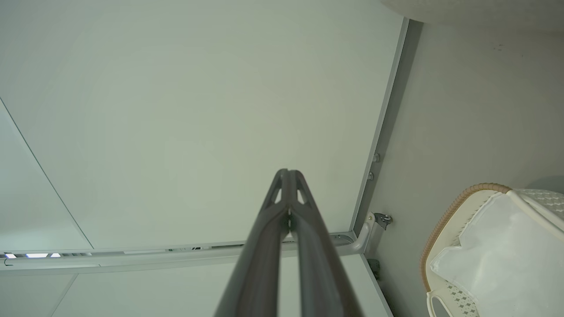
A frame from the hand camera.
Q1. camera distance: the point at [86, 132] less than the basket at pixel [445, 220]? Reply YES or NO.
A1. NO.

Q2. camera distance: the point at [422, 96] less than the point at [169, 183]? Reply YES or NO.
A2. YES.

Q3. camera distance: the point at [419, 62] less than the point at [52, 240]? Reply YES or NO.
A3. YES.

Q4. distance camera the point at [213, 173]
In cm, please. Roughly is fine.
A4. 78 centimetres.

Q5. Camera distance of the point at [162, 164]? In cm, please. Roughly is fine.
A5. 73 centimetres.

